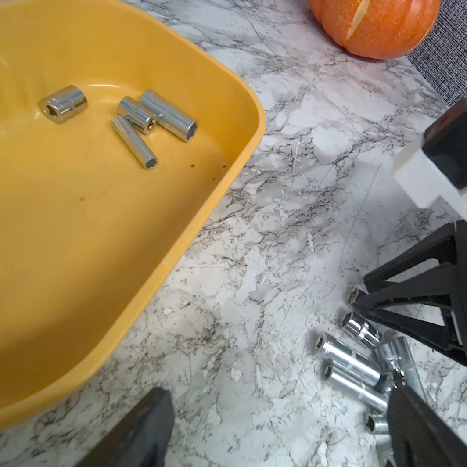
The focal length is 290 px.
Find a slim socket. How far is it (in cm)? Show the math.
Pixel: (133, 141)
Endpoints: (115, 117), (154, 167)
Size in pixels = √((154 - 115)² + (167 - 117)²) = 63 px
Physical size ≈ 4.6 cm
Depth = focal length × physical size / size in pixels = 290 × 4.6 / 63 = 21.2 cm
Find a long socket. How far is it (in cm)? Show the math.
Pixel: (341, 354)
Endpoints: (317, 339), (380, 379)
Size in pixels = √((380 - 317)² + (379 - 339)²) = 75 px
Physical size ≈ 5.0 cm
Depth = focal length × physical size / size in pixels = 290 × 5.0 / 75 = 19.3 cm
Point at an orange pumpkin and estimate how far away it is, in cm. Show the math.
Pixel: (373, 3)
Endpoints: (313, 11), (439, 11)
Size in pixels = 439 - 313 = 126 px
Physical size ≈ 18.2 cm
Depth = focal length × physical size / size in pixels = 290 × 18.2 / 126 = 41.9 cm
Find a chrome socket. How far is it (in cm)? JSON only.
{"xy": [66, 102], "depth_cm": 20.2}
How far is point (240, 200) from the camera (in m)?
0.240
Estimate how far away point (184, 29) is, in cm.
31.9
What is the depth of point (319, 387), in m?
0.195
